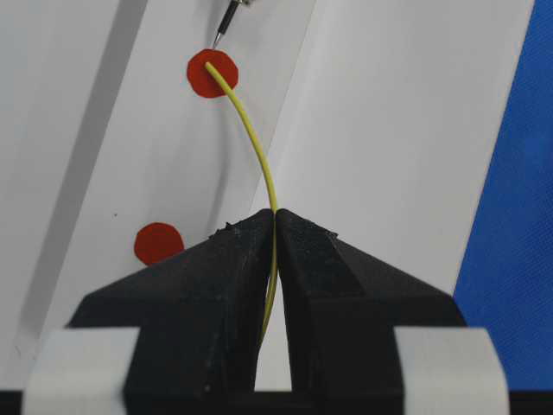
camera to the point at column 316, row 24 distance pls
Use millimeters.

210

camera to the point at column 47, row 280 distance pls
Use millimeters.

197

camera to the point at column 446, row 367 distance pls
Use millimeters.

65

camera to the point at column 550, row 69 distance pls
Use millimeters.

225

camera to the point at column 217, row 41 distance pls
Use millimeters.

179

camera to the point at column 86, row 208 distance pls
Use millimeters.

180

